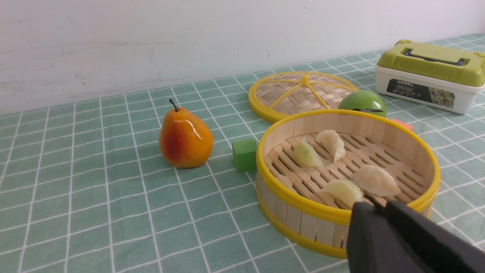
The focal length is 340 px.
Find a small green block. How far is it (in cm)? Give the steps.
Location: (244, 147)
Edges: (244, 140), (246, 171)
Size in pixels = √((246 - 244)² + (171 - 140)²) = 31 px
True size ≈ 4.6 cm
Distance from the camera = focal length · true size / size in pixels = 340 · 4.6 / 31 = 50.5 cm
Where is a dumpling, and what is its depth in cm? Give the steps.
Location: (327, 137)
Edges: (321, 131), (343, 156)
Size in pixels = √((343 - 321)² + (156 - 131)²) = 33 px
True size ≈ 4.9 cm
Distance from the camera = focal length · true size / size in pixels = 340 · 4.9 / 33 = 50.5 cm
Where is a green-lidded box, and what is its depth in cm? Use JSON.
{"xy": [430, 74], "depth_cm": 61.4}
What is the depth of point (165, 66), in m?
0.734
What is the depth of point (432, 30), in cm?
94.0
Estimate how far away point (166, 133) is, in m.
0.478
